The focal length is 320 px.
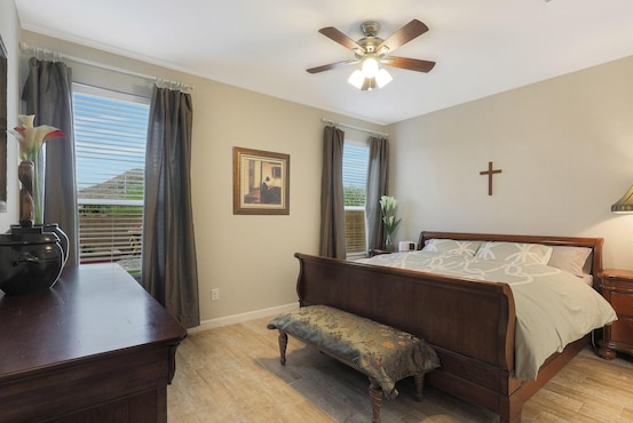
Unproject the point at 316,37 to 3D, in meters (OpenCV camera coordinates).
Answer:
(0.01, -1.42, 2.66)

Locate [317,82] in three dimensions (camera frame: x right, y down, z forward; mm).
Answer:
(22, -1410, 3579)

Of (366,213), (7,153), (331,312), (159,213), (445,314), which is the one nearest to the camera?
(7,153)

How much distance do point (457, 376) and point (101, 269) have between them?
232 cm

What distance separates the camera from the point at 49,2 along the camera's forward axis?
237 centimetres

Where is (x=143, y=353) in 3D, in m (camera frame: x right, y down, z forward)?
(-0.43, 0.36, 0.82)

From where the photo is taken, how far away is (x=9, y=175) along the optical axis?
6.41ft

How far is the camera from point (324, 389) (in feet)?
7.42

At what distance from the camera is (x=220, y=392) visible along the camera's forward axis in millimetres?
2239

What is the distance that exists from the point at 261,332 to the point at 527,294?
245 centimetres

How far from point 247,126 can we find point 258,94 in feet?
1.36

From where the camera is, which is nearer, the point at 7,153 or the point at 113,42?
the point at 7,153

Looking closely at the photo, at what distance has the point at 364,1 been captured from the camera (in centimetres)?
221

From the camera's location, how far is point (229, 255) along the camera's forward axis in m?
3.62

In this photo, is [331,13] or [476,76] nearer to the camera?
[331,13]

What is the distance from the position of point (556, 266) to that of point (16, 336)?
3.73 m

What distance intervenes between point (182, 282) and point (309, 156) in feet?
7.11

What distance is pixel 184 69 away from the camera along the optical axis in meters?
3.32

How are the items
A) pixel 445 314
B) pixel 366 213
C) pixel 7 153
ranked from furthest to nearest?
pixel 366 213 > pixel 445 314 > pixel 7 153

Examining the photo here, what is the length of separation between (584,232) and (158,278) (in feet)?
13.8

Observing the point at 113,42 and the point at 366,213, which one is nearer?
the point at 113,42

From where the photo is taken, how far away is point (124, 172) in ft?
10.1

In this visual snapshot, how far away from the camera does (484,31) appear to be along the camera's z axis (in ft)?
8.29
